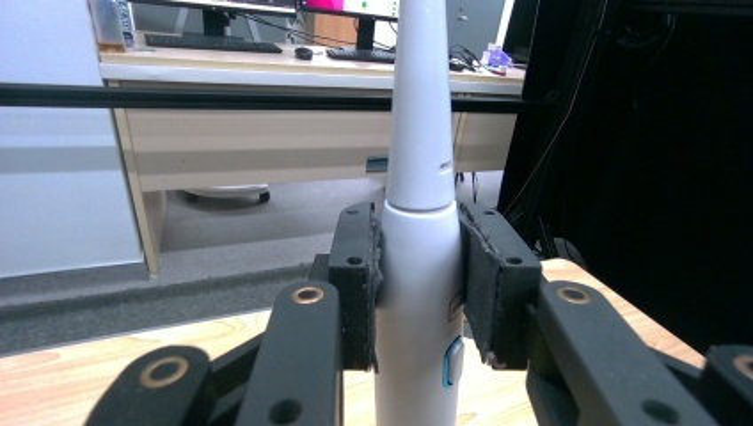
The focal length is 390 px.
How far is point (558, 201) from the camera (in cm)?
141.9
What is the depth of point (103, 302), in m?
1.167
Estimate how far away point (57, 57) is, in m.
0.935
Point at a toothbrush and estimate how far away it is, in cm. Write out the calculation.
Location: (418, 267)
Edges: (382, 213), (457, 213)
Apparent span = 457 - 382 = 75 px
Actual span ≈ 1.8 cm
Distance from the camera = focal length * actual span / apparent span = 390 * 1.8 / 75 = 9.4 cm
